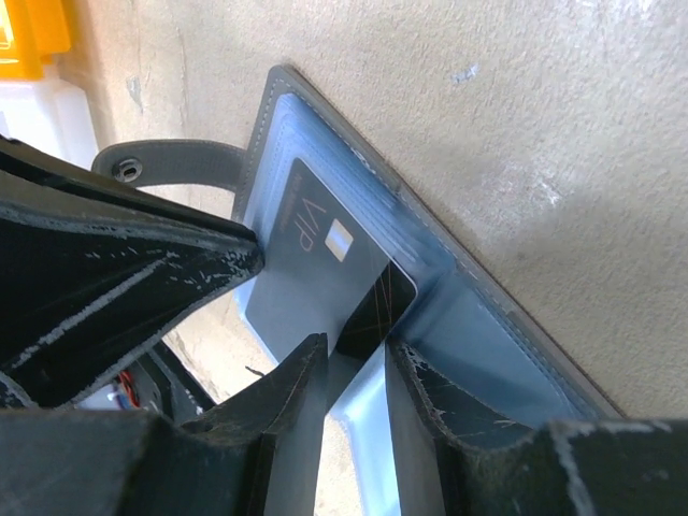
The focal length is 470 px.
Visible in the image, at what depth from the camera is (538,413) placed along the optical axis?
112 mm

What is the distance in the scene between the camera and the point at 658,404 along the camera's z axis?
0.314 feet

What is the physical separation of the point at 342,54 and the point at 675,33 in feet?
0.26

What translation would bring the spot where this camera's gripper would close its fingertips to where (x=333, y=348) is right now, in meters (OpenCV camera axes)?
(-0.007, 0.002, 0.008)

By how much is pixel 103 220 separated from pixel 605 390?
13.0cm

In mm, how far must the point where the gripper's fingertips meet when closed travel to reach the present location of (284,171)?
60

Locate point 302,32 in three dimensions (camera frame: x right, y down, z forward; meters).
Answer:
(-0.012, -0.066, 0.137)

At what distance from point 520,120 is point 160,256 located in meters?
0.11

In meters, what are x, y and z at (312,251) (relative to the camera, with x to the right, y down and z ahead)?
(-0.010, -0.002, 0.150)

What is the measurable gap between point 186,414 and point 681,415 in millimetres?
320

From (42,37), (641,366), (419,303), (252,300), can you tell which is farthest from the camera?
(42,37)

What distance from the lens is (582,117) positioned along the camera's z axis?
0.293 ft

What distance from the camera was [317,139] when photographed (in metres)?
0.14

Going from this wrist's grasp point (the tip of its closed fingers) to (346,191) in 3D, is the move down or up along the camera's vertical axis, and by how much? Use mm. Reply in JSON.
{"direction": "up", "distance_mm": 47}

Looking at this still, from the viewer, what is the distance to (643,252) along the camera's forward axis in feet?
0.29

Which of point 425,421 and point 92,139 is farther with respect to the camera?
point 92,139

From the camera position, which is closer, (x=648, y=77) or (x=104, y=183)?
(x=648, y=77)

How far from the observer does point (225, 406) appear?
3.31 inches

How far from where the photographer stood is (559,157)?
0.10 m

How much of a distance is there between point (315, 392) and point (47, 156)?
103 mm

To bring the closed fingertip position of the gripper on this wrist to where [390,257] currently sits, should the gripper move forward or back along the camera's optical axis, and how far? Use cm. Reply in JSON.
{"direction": "back", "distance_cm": 2.2}

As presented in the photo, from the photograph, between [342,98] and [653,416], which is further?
[342,98]

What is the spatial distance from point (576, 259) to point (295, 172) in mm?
84

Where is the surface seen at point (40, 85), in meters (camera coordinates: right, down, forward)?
(-0.158, -0.090, 0.247)

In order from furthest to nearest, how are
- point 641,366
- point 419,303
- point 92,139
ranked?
1. point 92,139
2. point 419,303
3. point 641,366

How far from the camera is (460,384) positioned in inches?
4.97

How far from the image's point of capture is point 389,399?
0.13 meters
